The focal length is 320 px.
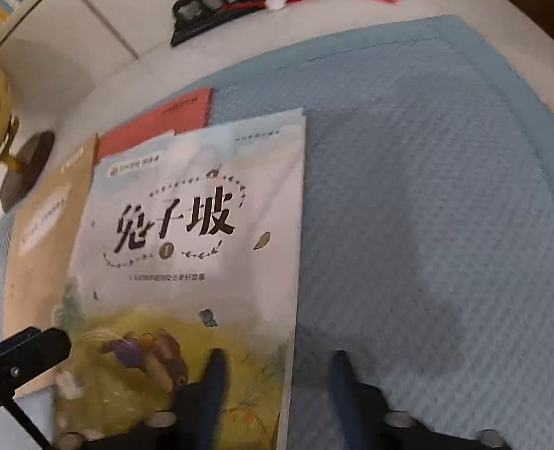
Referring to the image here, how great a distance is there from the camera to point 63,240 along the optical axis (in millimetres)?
221

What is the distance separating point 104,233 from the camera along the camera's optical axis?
0.658ft

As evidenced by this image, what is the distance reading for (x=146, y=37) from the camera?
1.133ft

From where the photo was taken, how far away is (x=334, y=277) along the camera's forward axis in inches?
5.48

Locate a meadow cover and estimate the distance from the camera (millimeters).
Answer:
(194, 243), 169 millimeters

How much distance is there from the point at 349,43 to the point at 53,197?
0.301 metres

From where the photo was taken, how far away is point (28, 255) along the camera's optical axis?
0.240m

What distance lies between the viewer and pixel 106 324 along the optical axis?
16.1cm

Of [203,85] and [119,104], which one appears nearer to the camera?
[203,85]

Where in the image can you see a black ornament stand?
(209,2)

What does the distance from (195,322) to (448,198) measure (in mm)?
140

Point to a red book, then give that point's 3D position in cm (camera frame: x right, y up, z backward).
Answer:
(163,117), at (-9.1, 9.1, -23.8)

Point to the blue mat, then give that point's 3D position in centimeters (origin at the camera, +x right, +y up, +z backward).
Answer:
(450, 223), at (8.1, 0.3, -13.3)

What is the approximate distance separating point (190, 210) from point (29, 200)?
0.267 meters

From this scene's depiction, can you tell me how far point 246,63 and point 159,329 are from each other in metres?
0.212

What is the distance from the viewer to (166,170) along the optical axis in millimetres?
205

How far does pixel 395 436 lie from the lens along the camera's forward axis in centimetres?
5.9

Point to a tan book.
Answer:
[39, 223]

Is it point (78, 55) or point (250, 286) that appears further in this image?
point (78, 55)

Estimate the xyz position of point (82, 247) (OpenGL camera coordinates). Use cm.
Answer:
(-14.5, -1.2, -20.5)

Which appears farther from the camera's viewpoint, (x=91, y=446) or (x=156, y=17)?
(x=156, y=17)

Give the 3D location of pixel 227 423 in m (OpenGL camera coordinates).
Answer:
(-0.022, -0.088, -0.120)
